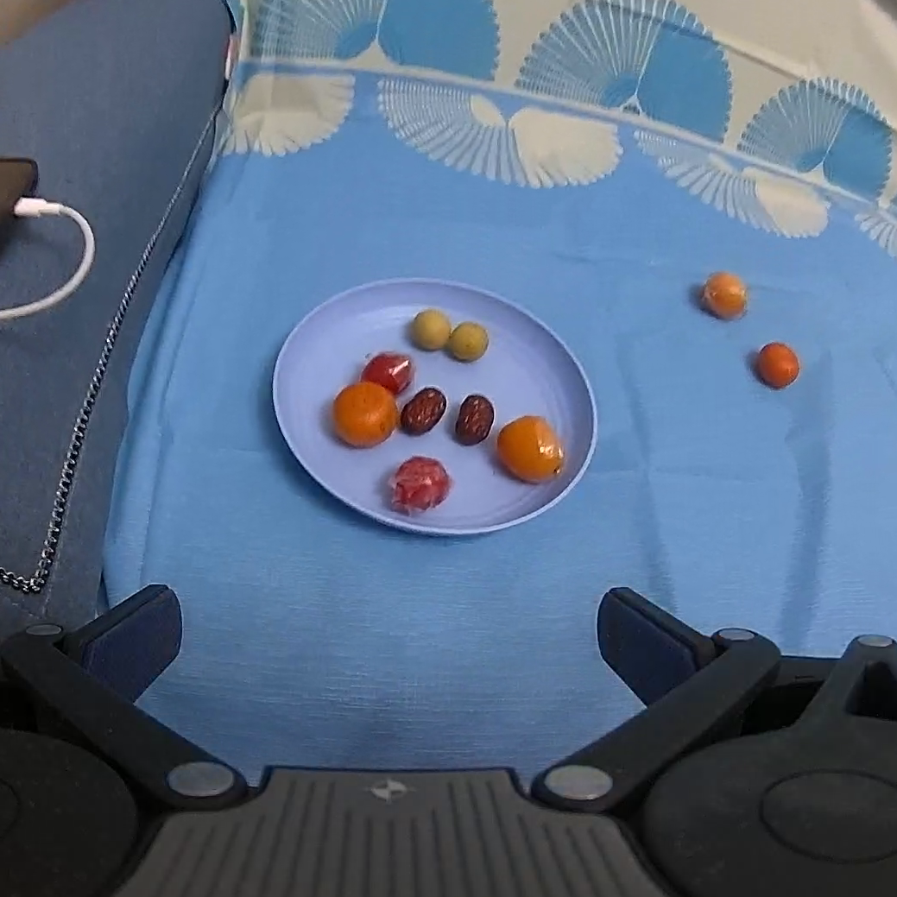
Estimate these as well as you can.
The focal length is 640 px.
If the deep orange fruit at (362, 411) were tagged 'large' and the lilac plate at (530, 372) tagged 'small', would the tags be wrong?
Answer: Yes
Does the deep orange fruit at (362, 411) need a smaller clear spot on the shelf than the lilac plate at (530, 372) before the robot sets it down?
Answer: Yes
